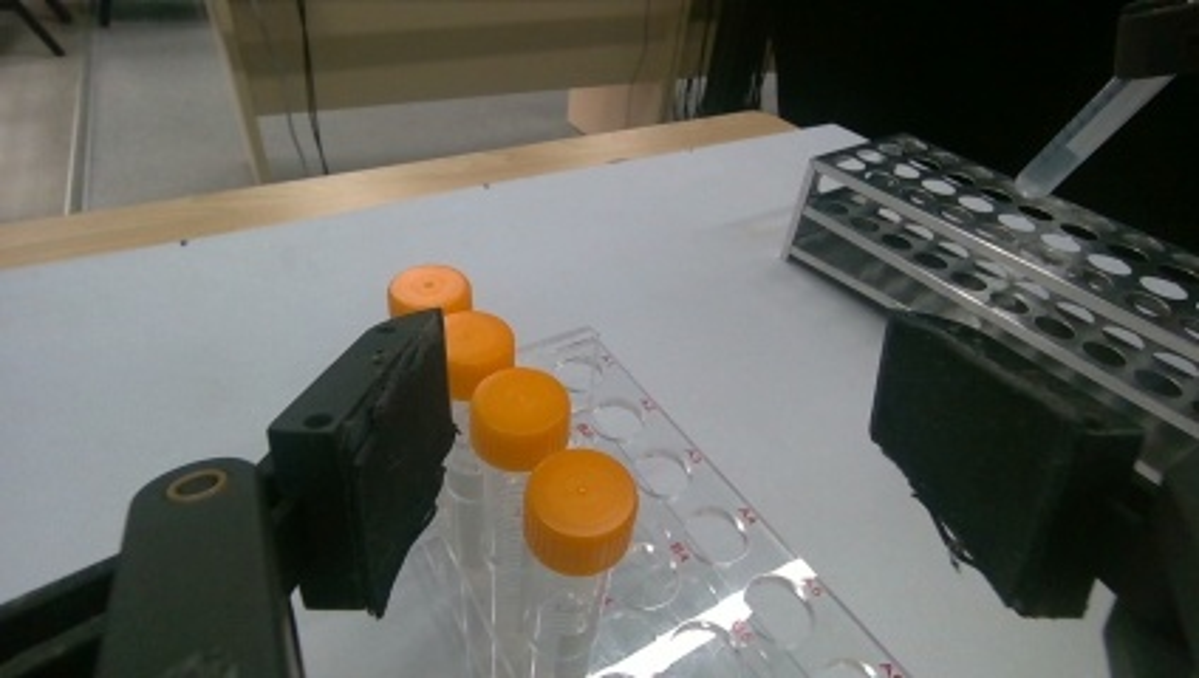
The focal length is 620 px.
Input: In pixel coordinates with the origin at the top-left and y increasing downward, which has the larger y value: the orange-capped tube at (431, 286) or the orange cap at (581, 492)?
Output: the orange cap
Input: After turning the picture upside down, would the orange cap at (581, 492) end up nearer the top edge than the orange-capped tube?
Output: yes
